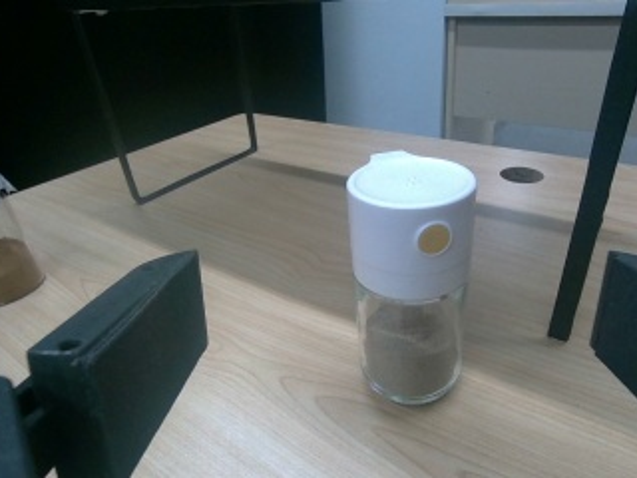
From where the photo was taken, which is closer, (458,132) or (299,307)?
(299,307)

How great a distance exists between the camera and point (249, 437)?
0.259 metres

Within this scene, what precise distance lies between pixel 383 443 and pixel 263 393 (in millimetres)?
85

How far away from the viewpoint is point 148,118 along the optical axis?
3.721 ft

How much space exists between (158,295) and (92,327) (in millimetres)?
12

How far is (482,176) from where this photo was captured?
585 millimetres

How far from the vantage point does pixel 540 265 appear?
38.5 cm

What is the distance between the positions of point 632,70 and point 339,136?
620 millimetres

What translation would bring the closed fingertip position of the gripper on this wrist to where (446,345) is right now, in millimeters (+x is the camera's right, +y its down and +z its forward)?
(53, 54, 128)

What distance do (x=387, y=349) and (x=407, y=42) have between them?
1810mm

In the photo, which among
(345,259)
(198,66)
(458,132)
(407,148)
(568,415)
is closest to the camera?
(568,415)

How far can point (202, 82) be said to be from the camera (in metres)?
1.262

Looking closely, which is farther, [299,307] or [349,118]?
[349,118]

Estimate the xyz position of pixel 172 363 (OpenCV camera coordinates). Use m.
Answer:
(-0.026, 0.022, 0.079)

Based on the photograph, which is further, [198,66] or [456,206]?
[198,66]

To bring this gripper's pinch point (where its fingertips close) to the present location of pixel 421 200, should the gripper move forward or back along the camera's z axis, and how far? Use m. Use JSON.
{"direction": "forward", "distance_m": 0.085}

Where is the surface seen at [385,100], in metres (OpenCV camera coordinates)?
(0.309, -0.636, 1.968)

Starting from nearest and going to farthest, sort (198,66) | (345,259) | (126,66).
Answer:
(345,259) → (126,66) → (198,66)

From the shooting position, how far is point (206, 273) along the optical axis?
16.56 inches

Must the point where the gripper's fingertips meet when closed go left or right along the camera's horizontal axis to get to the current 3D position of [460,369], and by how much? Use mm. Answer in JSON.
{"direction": "right", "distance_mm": 71}

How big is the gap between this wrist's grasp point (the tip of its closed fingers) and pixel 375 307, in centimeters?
12.5

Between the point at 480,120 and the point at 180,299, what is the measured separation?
6.237 ft

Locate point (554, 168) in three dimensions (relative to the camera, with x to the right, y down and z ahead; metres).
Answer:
(0.339, -0.102, 0.591)

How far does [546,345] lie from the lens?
0.297m

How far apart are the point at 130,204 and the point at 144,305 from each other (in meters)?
0.556

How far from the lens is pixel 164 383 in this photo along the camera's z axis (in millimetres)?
77

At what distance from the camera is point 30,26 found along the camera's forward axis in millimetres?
947
